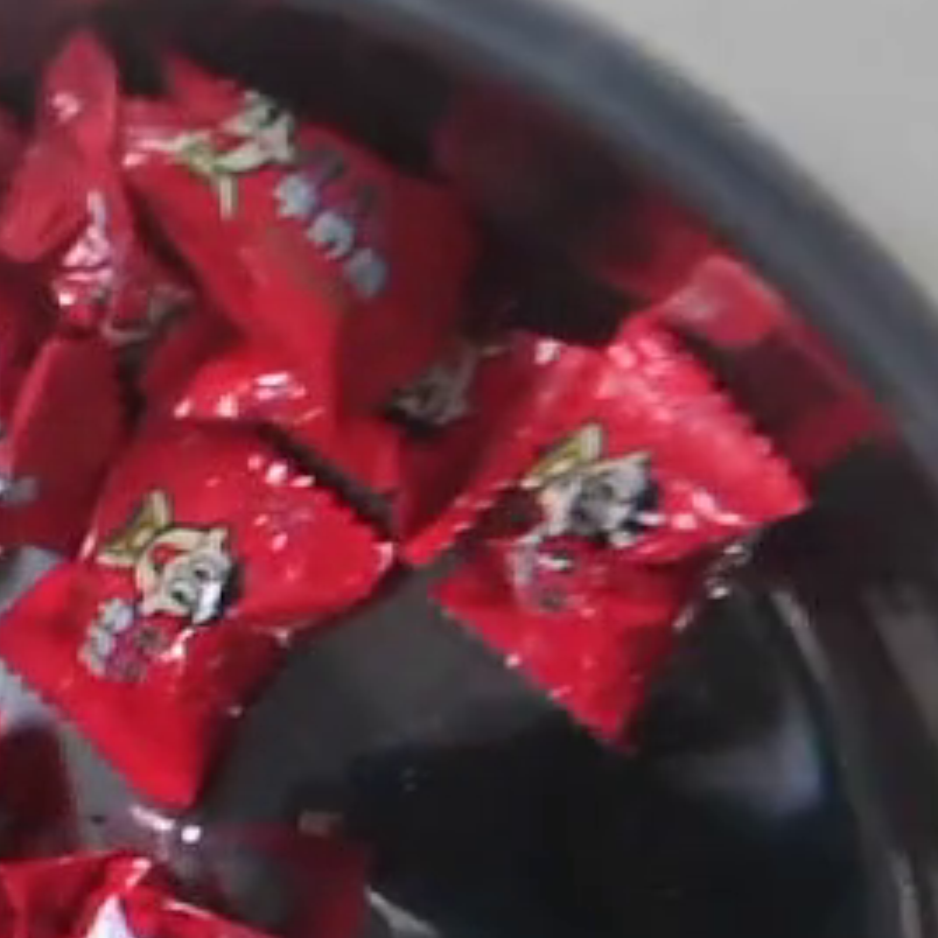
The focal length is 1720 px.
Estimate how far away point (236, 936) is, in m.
0.187
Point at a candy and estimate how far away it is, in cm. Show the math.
Position in the image: (218, 551)
Endpoints: (78, 726), (294, 469)
Span in pixels = √((294 − 78)² + (726 − 469)²) = 336 px
Actual span ≈ 3.9 cm
Distance from the camera = focal length × actual span ÷ span in pixels = 1720 × 3.9 ÷ 336 = 20.0 cm
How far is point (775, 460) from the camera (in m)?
0.165
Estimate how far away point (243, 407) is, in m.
0.182
